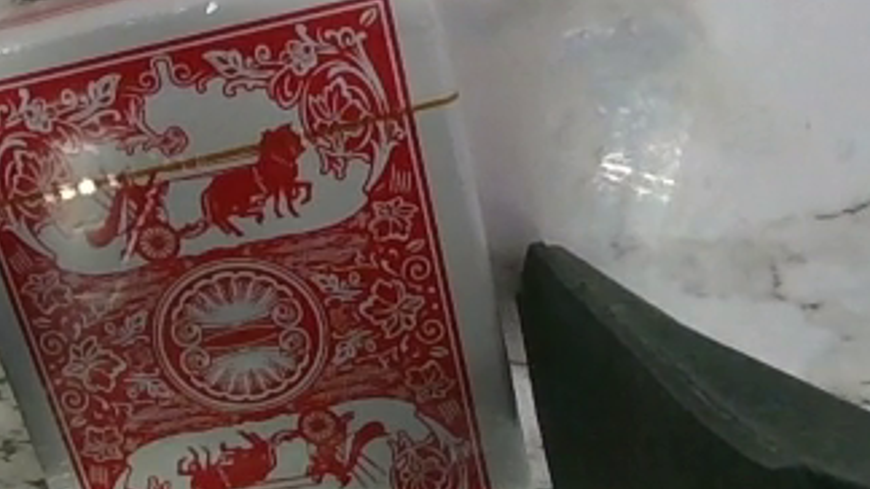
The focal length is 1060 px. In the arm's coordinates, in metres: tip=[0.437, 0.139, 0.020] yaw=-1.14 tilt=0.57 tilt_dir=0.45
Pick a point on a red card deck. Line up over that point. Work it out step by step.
Red card deck: pixel (200, 170)
Spot straight below the gripper: (254, 277)
Gap right in the picture ≈ -0.005 m
Gap up in the picture ≈ 0.023 m
Picture right, in the arm's axes = (cos(yaw), sin(yaw)) = (cos(-1.14), sin(-1.14)) = (0.418, -0.909)
Picture up, in the arm's axes = (-sin(yaw), cos(yaw)) = (0.909, 0.418)
Move = gap right × picture right + gap up × picture up = -0.005 × (0.418, -0.909) + 0.023 × (0.909, 0.418) = (0.019, 0.014) m
Goal = tip + move = (0.437, 0.139) + (0.019, 0.014) = (0.456, 0.153) m
Length of the move = √(0.019² + 0.014²) = 0.024 m
Already lined up (within 0.02 m)? 0.024 ≥ 0.02, so no
